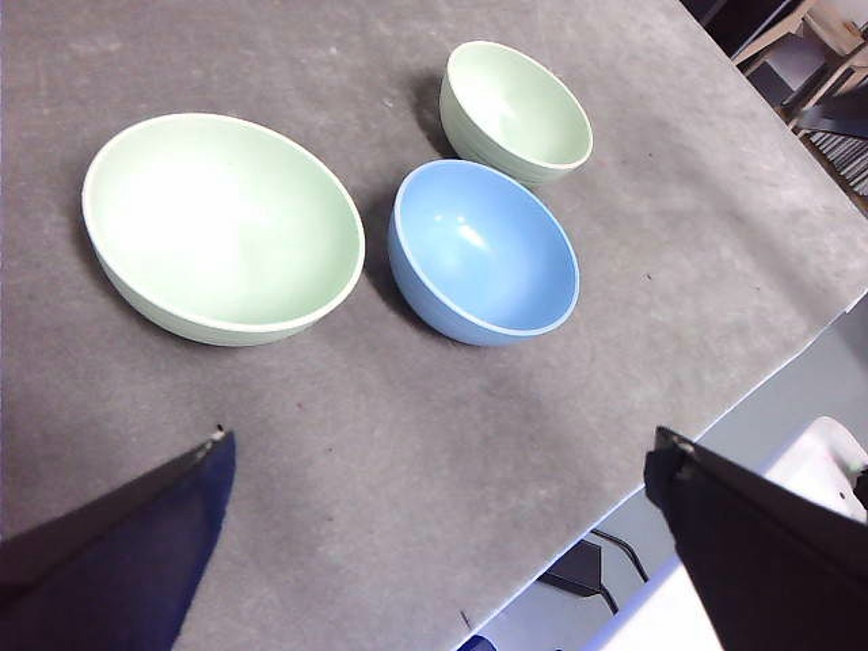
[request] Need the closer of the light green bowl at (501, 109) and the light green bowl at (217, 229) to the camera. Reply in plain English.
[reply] I'd say the light green bowl at (217, 229).
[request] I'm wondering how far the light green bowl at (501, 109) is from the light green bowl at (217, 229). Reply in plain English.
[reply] Roughly 30.9 cm.
